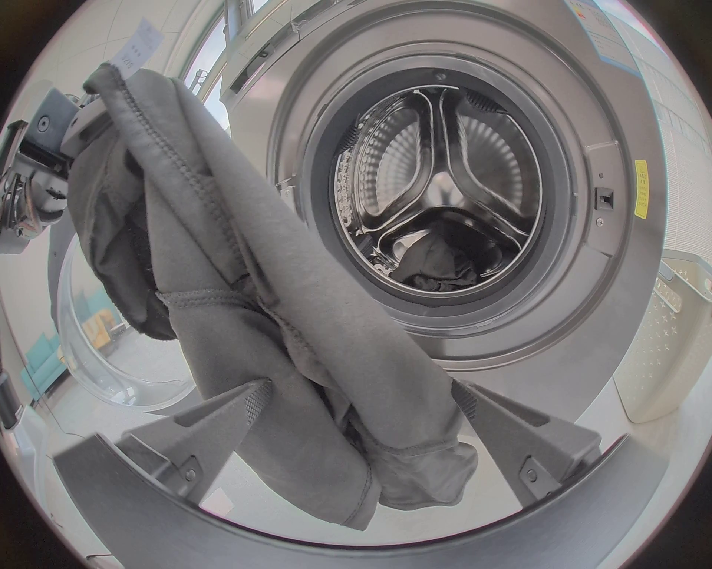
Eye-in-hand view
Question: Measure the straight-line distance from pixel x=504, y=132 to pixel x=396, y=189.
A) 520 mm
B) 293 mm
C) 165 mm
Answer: B) 293 mm

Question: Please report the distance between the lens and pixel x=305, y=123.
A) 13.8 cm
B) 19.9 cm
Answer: B) 19.9 cm

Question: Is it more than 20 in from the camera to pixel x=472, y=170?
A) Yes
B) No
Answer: B) No

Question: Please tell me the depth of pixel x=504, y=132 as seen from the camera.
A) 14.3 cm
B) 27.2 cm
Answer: B) 27.2 cm

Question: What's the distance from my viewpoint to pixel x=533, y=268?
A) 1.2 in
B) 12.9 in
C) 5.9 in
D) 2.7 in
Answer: C) 5.9 in

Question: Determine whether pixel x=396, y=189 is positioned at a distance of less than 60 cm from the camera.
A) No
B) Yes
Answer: B) Yes

